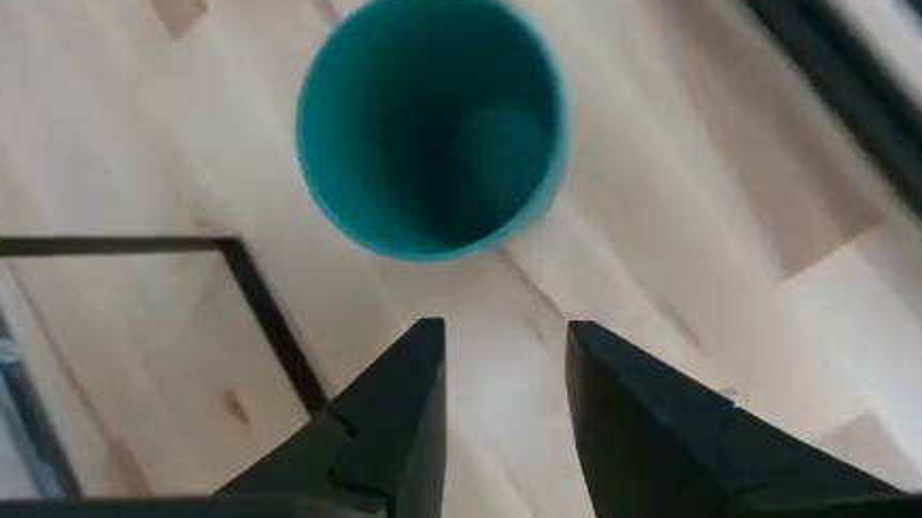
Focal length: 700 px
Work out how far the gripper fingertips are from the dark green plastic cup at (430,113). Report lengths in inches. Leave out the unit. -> 7.0
